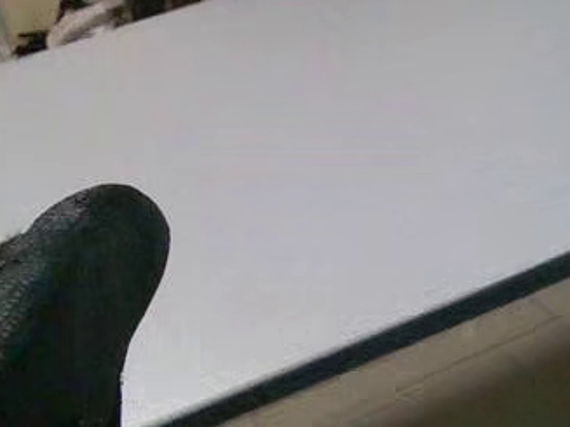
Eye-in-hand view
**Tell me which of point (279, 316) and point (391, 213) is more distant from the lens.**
point (391, 213)

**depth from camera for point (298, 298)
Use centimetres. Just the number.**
34

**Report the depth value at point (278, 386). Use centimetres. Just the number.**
31

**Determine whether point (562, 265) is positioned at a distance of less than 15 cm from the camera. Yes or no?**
No

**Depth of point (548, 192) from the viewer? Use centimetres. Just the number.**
37

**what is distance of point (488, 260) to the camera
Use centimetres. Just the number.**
34

